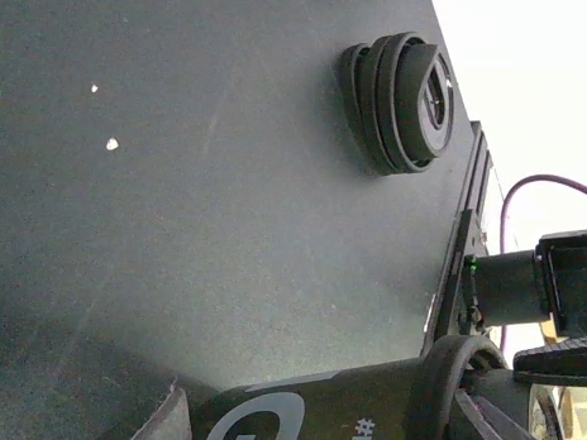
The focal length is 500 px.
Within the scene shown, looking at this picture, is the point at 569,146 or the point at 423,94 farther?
the point at 569,146

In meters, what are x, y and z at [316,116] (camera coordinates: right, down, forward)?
(0.013, -0.056, 0.274)

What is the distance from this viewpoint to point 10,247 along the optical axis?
125mm

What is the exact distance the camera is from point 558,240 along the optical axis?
1.227 feet

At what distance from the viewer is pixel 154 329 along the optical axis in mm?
157

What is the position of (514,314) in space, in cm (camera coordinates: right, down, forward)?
(18.2, 7.8, 39.6)

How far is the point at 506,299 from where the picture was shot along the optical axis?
1.293 feet

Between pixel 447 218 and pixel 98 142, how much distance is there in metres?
0.37

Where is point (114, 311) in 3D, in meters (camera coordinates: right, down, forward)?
(-0.052, 0.027, 0.146)

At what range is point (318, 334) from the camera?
0.24 meters

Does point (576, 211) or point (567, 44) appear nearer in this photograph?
point (567, 44)

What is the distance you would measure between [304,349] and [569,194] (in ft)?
1.94

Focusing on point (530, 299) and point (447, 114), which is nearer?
point (447, 114)

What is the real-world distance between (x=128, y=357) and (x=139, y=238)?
0.121 ft

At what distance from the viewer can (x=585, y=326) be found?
35.2cm

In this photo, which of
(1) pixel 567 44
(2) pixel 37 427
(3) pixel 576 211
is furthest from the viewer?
(3) pixel 576 211

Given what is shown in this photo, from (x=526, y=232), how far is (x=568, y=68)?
0.787 feet

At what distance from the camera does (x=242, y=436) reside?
0.12 metres

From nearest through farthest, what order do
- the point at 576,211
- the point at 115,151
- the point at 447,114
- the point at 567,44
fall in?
the point at 115,151, the point at 447,114, the point at 567,44, the point at 576,211

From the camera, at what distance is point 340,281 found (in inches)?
10.43

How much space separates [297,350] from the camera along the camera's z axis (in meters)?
0.22

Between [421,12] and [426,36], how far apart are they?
0.03m

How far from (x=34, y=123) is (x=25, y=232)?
0.098ft
